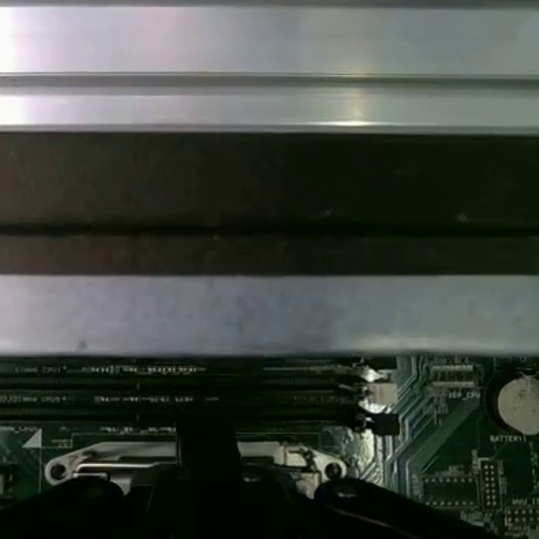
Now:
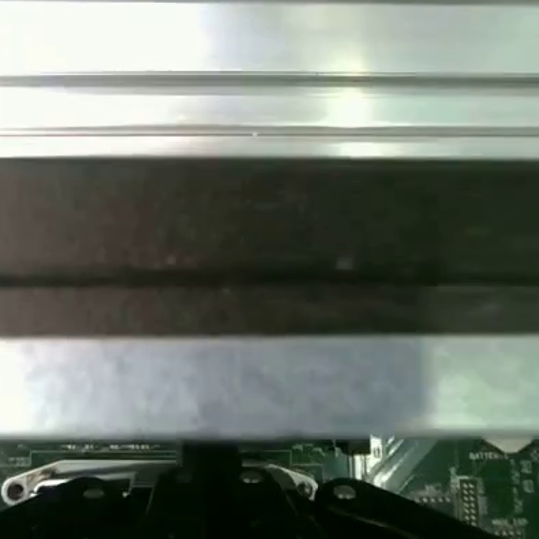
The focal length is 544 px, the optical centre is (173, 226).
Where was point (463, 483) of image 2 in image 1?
[484, 465]
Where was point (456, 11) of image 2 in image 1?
[473, 16]
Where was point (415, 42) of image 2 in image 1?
[434, 45]
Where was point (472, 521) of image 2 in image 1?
[493, 501]
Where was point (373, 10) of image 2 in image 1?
[393, 14]
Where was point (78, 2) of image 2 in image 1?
[111, 5]
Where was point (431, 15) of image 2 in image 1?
[449, 19]
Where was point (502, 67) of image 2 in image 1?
[517, 69]
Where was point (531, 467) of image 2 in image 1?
out of view
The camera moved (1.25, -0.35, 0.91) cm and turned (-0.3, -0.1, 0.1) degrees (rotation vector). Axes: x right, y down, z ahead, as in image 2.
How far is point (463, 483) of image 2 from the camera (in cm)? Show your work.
Match in image 1: (484, 465)
Lens distortion: small
Corrected for the turn = (484, 465) rotated by (0.3, 0.1, -0.1) degrees = (485, 461)
Parallax in x = 485 - 463 = 22 px
Pixels from centre = 485 - 173 = 312 px
Depth = (focal length * move right - pixels from centre * move ahead) / parallax = (544 * 1.25 - 312 * 0.91) / 22 = (680 - 283.92) / 22 = 396.08 / 22 = 18.0 cm
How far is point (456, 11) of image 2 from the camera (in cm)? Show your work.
Match in image 1: (473, 16)
Lens distortion: small
Corrected for the turn = (473, 16) rotated by (0.3, 0.1, -0.1) degrees = (474, 12)
Parallax in x = 474 - 456 = 18 px
Pixels from centre = 474 - 173 = 301 px
Depth = (focal length * move right - pixels from centre * move ahead) / parallax = (544 * 1.25 - 301 * 0.91) / 18 = (680 - 273.91) / 18 = 406.09 / 18 = 22.6 cm
